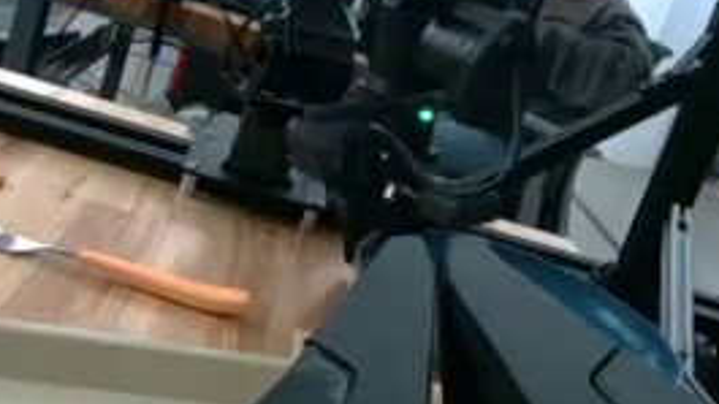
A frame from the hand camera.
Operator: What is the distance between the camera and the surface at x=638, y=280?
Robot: 818 millimeters.
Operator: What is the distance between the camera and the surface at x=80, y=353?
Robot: 442 millimeters.
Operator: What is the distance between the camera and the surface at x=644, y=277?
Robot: 817 millimeters.
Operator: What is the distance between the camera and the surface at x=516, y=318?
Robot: 82 millimeters.
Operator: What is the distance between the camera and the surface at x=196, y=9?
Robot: 1736 millimeters.
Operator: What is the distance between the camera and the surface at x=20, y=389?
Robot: 429 millimeters.
